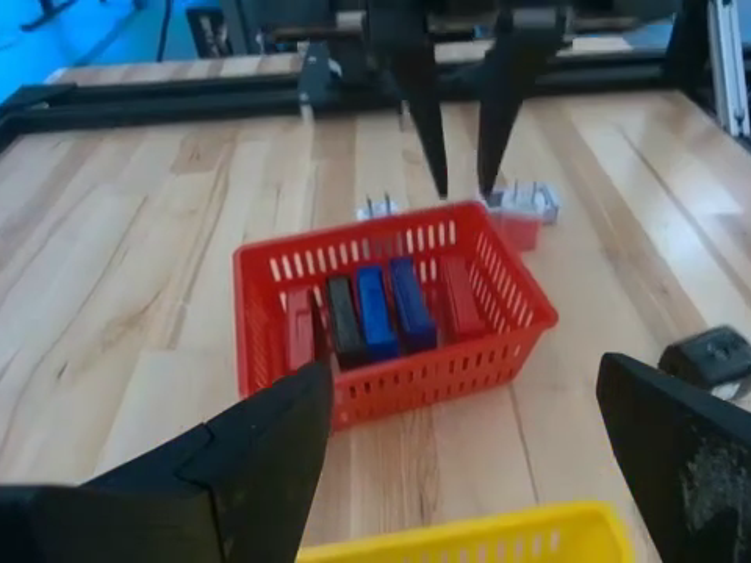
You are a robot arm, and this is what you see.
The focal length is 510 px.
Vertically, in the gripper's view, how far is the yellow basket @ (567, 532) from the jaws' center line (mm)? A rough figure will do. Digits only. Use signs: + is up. -91
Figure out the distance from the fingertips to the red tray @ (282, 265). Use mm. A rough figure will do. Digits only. 217
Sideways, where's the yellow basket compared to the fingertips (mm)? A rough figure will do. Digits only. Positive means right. +41
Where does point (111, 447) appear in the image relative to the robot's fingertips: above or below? below
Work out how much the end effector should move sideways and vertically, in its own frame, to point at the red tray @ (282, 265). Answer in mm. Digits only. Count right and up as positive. -96, -36
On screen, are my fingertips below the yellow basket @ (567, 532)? no
